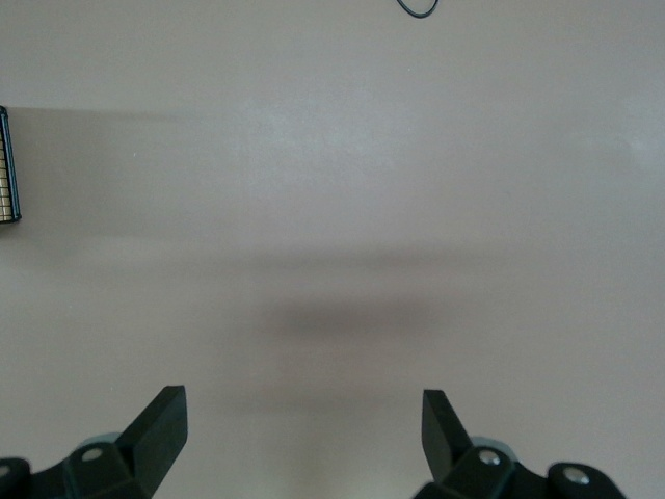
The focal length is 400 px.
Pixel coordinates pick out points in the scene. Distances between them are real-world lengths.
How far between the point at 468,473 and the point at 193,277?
544mm

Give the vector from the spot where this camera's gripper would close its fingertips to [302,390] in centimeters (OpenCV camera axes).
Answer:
(-3.9, 15.4, 45.2)

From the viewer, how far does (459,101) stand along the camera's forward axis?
55.5 centimetres

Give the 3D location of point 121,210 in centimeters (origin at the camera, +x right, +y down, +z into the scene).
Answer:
(-30.6, -5.8, 57.1)

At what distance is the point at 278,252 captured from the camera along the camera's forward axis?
22.93 inches

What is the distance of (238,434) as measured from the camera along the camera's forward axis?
626 mm

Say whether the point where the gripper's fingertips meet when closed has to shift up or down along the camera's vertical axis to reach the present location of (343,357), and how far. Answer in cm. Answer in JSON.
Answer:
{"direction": "down", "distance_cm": 10.0}

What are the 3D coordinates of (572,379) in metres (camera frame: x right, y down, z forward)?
(0.368, 0.200, 0.619)

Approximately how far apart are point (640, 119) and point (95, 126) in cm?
76.3

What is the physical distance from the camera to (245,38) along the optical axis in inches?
21.20

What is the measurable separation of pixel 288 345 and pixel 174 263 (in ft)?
0.678

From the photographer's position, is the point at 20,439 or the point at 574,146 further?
the point at 20,439

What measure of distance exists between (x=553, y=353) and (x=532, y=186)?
259 millimetres

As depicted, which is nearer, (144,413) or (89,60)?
(144,413)

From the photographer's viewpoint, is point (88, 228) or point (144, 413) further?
point (88, 228)

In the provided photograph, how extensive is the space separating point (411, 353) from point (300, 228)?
25.3 cm

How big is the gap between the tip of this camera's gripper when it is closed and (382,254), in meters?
0.433

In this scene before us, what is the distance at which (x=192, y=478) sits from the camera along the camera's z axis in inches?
25.05

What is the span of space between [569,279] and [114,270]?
0.672 m

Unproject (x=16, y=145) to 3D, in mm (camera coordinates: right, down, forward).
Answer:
(-445, -148, 555)

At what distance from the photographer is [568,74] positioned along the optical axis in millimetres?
551

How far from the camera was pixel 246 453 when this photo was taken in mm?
631

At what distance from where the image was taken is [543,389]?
0.621 m

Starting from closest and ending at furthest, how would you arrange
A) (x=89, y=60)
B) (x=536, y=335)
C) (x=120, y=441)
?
(x=120, y=441) < (x=89, y=60) < (x=536, y=335)

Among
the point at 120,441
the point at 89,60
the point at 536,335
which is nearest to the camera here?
the point at 120,441

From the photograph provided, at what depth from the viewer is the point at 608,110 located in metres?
0.559

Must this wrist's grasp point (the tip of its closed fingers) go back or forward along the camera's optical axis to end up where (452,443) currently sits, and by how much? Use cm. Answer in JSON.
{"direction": "back", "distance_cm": 5.0}
